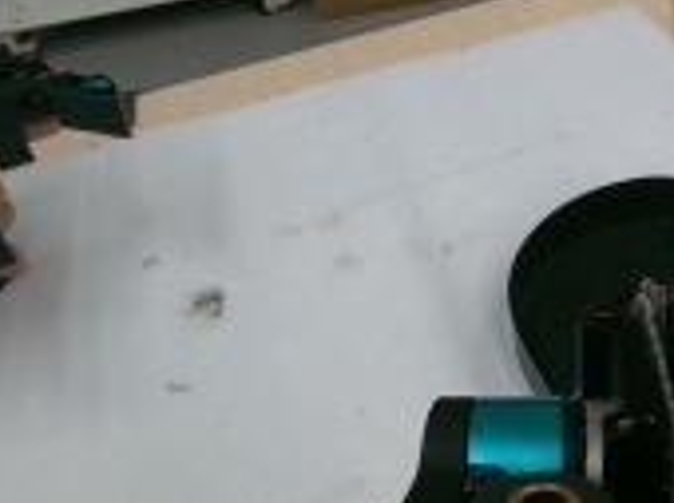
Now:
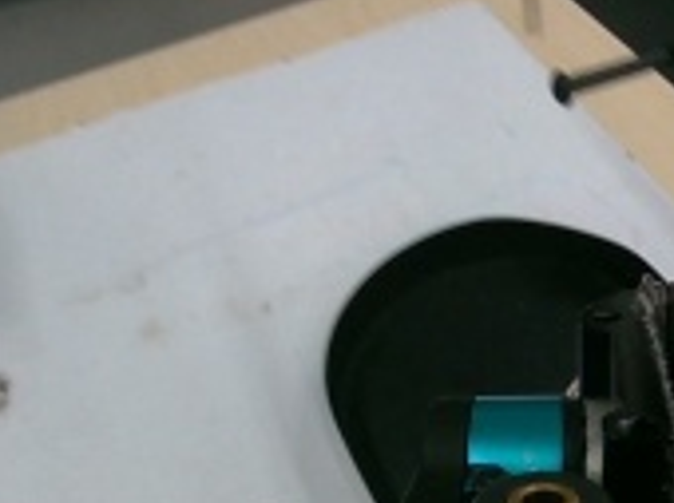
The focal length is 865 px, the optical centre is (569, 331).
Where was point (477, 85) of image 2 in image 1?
[636, 75]
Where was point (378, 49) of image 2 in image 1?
[545, 42]
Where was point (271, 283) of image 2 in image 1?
[451, 228]
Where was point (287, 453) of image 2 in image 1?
[466, 367]
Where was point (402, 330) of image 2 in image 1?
[569, 273]
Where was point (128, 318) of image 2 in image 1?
[326, 251]
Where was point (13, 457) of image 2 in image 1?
[228, 355]
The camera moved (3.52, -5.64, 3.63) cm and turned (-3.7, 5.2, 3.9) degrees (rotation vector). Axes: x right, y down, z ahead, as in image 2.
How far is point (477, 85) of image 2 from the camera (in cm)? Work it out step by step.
Same point in image 1: (636, 75)
Lens distortion: small
With the camera's turn undone = (636, 75) rotated by (3.7, -5.2, -3.9) degrees = (538, 12)
Shift in y = 12 - 85 = -73 px
Pixels from centre = 12 - 331 = -319 px
Depth = (focal length × move down - pixels from centre × move ahead) / shift = (865 × (-5.64) - (-319) × 3.63) / (-73) = (-4878.6 - (-1157.97)) / (-73) = -3720.63 / (-73) = 51.0 cm
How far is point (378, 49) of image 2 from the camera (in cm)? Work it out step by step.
Same point in image 1: (545, 42)
Lens distortion: small
With the camera's turn undone = (545, 42) rotated by (3.7, -5.2, -3.9) degrees = (442, -19)
Shift in y = -19 - 49 = -68 px
Pixels from centre = -19 - 331 = -350 px
Depth = (focal length × move down - pixels from centre × move ahead) / shift = (865 × (-5.64) - (-350) × 3.63) / (-68) = (-4878.6 - (-1270.5)) / (-68) = -3608.1 / (-68) = 53.1 cm
